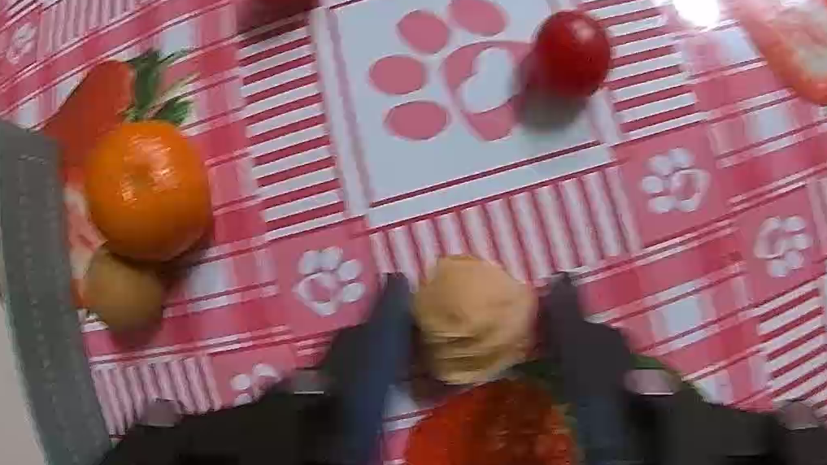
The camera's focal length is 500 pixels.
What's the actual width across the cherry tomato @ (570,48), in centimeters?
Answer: Approximately 2.0 cm.
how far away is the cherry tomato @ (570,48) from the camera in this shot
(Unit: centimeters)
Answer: Looks like 12.2 cm.
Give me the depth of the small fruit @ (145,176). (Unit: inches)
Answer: It's about 4.2 in away.
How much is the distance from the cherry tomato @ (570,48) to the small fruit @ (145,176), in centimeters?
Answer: Estimated: 11.3 cm.
